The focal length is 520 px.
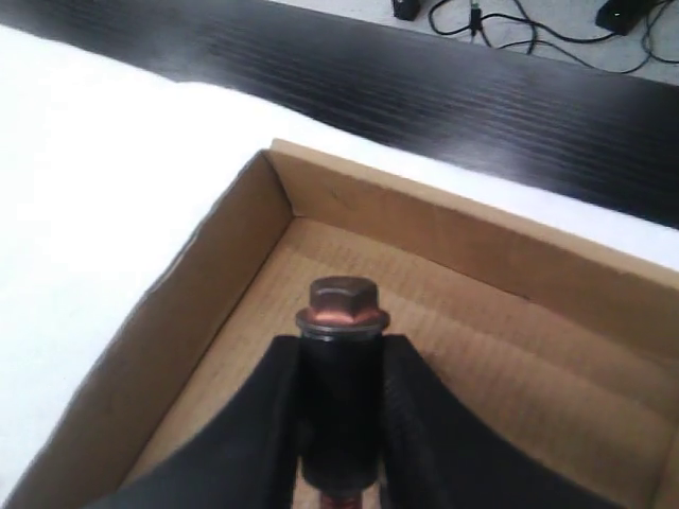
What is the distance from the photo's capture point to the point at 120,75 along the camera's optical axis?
11.17 inches

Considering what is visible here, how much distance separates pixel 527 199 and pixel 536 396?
0.070 meters

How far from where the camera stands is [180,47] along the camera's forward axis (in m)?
0.284

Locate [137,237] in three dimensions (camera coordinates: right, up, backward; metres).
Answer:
(-0.089, -0.003, -0.229)

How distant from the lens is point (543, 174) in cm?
19.7

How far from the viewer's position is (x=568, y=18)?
1.200 m

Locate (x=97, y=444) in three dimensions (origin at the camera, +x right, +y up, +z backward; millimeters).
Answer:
(-79, -69, -169)

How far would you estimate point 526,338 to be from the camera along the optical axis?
0.170 metres

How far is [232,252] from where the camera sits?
0.637 ft

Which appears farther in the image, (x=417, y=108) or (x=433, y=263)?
(x=417, y=108)

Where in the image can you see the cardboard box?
(446, 228)

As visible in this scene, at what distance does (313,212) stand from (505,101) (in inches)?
3.66

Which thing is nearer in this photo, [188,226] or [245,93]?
[188,226]

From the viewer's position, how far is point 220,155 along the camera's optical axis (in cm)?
23.8

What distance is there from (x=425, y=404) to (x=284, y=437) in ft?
0.081

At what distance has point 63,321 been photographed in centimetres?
21.8

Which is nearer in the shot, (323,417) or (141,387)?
(323,417)

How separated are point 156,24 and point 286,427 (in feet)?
0.901
